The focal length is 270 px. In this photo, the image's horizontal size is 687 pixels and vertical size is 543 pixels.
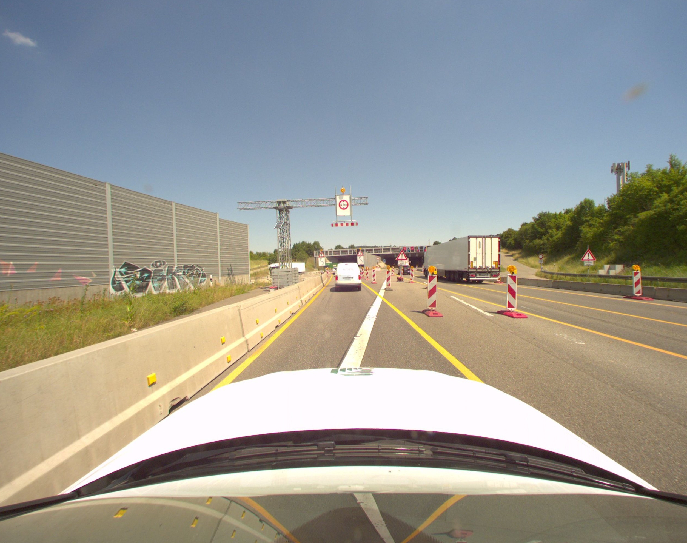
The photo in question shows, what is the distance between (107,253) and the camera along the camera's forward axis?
13.4 m

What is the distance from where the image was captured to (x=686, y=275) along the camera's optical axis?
605 inches

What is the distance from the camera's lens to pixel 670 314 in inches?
315

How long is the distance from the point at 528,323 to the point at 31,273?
17.5 meters

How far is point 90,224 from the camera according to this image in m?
12.7

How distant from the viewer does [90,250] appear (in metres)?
12.7

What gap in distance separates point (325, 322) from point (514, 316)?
5.59 meters

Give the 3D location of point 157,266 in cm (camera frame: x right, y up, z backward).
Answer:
(-1113, 33, -1620)

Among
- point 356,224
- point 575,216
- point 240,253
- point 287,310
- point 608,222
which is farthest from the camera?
point 575,216

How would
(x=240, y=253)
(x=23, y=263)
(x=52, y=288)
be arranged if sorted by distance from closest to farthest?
(x=23, y=263) < (x=52, y=288) < (x=240, y=253)

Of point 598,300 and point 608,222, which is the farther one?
point 608,222

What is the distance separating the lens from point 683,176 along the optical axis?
84.9 ft

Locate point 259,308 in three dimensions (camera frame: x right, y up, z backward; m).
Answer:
(-1.92, -0.84, -6.17)

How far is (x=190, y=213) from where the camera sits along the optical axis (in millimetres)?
18696

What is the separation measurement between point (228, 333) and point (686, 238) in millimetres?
33725

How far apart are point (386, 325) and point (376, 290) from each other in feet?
33.4

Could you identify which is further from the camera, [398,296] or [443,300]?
[398,296]

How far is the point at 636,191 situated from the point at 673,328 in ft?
118

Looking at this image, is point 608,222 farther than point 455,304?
Yes

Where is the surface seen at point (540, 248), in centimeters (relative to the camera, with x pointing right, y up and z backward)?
(4862, 556, -6448)

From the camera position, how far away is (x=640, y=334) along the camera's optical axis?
567cm

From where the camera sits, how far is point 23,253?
10.4m

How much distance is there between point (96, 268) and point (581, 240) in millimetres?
68058
